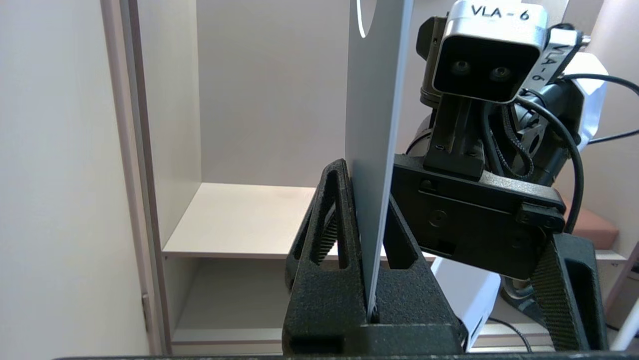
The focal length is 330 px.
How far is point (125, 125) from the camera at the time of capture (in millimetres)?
673

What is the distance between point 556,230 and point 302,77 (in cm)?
111.4

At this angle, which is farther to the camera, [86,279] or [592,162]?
[592,162]

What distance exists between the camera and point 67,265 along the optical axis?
1.593 ft

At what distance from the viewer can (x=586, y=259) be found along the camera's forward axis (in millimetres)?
146

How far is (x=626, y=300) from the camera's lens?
1169 mm

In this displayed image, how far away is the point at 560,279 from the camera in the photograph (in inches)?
5.53

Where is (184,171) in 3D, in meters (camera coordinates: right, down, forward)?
(-0.423, -0.037, 1.032)

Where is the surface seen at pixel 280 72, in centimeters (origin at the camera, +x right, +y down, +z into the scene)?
(-13.3, -40.0, 116.6)

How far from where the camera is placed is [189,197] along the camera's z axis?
3.648ft

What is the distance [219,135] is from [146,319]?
2.156ft

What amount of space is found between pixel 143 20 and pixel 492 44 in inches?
29.55

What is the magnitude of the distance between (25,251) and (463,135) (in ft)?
1.644

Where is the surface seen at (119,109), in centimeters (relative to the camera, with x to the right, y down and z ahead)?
(-40.1, -14.9, 65.4)

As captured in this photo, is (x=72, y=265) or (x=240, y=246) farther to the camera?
(x=240, y=246)

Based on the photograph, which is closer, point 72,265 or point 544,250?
point 544,250

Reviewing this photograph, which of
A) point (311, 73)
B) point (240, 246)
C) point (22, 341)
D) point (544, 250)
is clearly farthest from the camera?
point (311, 73)

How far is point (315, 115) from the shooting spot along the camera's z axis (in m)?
1.242

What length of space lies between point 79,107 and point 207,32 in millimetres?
687

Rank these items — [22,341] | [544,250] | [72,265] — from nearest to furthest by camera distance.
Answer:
[544,250]
[22,341]
[72,265]

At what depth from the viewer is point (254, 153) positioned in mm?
1267

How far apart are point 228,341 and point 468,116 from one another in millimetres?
1061

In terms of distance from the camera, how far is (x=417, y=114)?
120.3 cm
